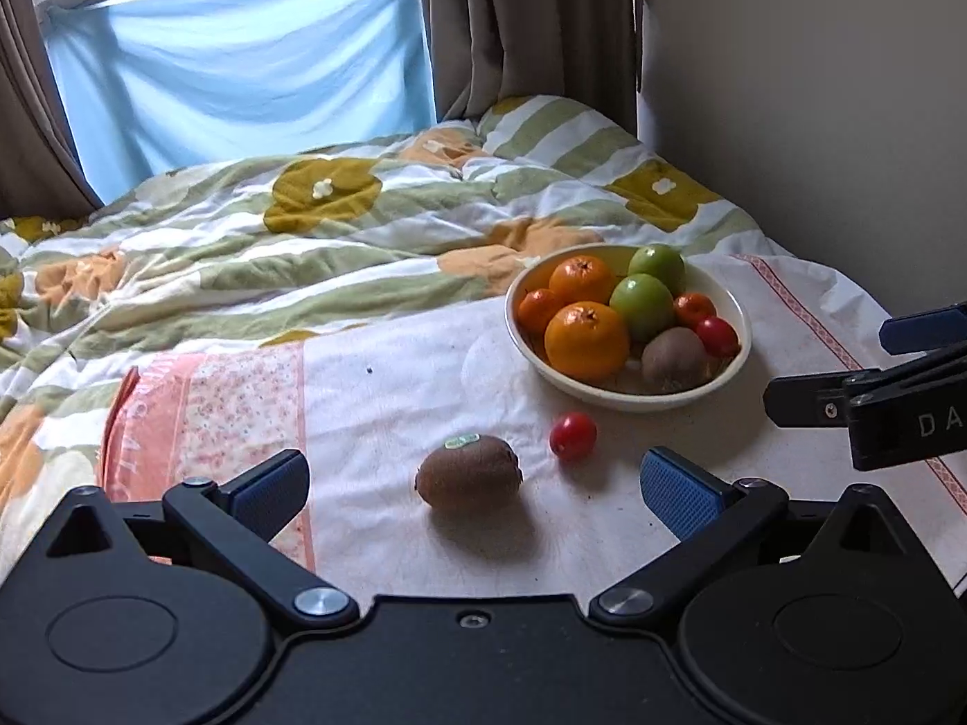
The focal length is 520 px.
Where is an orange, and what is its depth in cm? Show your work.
Pixel: (587, 334)
Edge pixels: (544, 341), (629, 341)
Apparent span = 629 - 544 = 85 px
True span: about 6.1 cm
Depth = focal length * true span / apparent span = 520 * 6.1 / 85 = 37.3 cm
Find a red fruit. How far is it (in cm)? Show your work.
Pixel: (572, 437)
Edge pixels: (572, 413), (572, 461)
Apparent span = 461 - 413 = 48 px
True span: about 3.2 cm
Depth = focal length * true span / apparent span = 520 * 3.2 / 48 = 34.7 cm
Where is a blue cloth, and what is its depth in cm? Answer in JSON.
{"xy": [299, 53], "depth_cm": 130.8}
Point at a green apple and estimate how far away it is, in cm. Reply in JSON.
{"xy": [641, 297], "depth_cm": 38.1}
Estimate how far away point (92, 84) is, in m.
1.12
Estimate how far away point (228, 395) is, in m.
0.40
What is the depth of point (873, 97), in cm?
66.2
